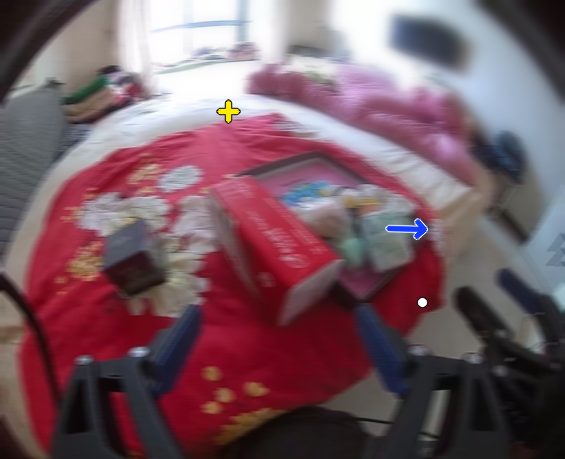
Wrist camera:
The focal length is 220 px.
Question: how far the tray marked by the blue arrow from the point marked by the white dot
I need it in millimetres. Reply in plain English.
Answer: In the real scene, the tray marked by the blue arrow and the point marked by the white dot are separated by 135 millimeters, point to point.

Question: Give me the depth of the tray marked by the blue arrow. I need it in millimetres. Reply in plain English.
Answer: The camera depth at the tray marked by the blue arrow is 333 millimeters.

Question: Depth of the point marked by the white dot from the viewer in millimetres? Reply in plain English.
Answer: From where the picture was taken, the point marked by the white dot is about 284 millimeters away.

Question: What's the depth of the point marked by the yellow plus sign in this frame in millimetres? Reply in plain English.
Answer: Relative to the camera, the point marked by the yellow plus sign sits at a depth of 772 millimeters.

